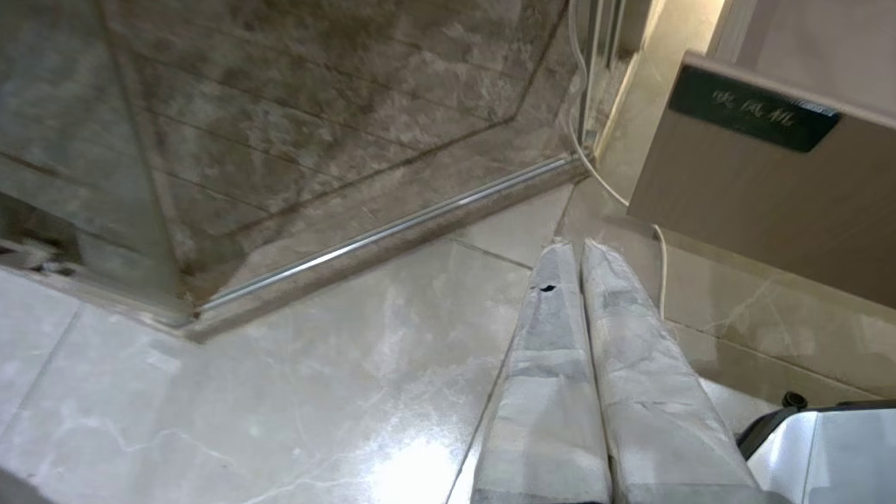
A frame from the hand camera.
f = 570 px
Looking through the camera, the dark label seen at (754,110) is about 348 mm away.
The span of the dark label seen at (754,110) along its longest direction is 98 mm.
